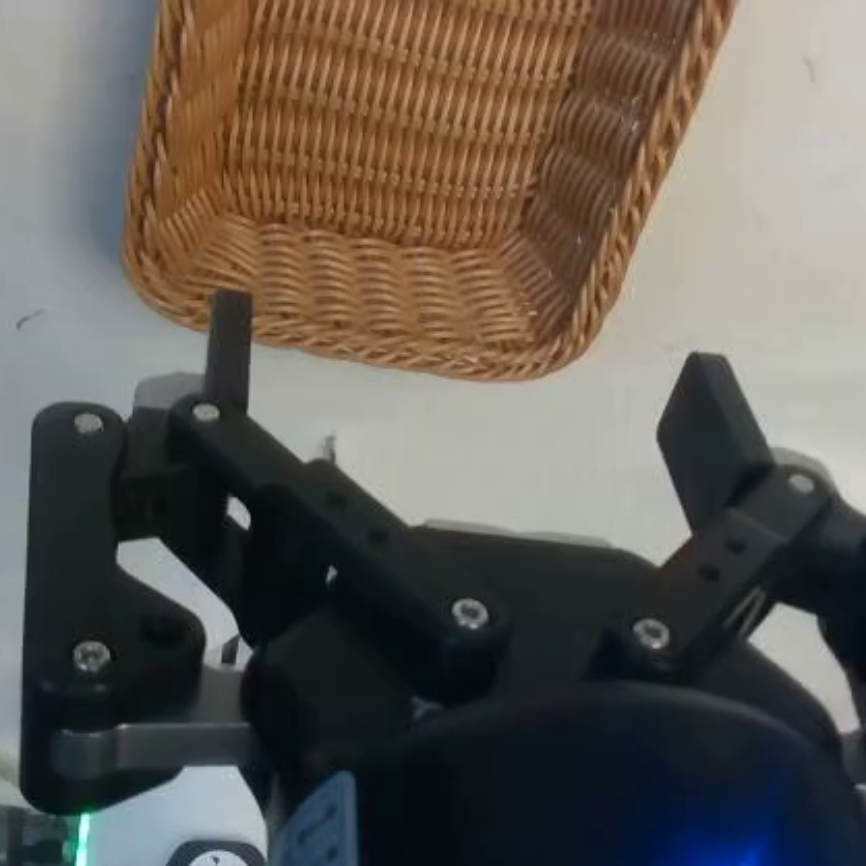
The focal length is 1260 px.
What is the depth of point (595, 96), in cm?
48.4
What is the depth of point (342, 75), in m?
0.490
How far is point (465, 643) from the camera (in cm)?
13.6
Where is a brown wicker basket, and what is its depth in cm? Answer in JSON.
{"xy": [421, 177], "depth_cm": 51.7}
